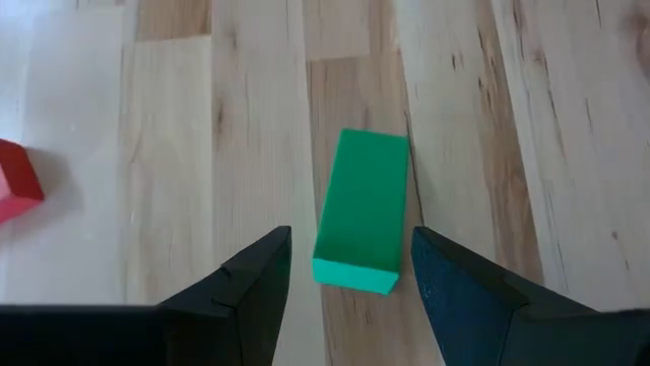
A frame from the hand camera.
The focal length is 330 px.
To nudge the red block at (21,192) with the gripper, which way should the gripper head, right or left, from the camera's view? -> left
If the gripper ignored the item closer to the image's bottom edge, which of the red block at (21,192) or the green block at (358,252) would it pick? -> the red block
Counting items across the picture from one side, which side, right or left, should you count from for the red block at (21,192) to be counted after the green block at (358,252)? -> right
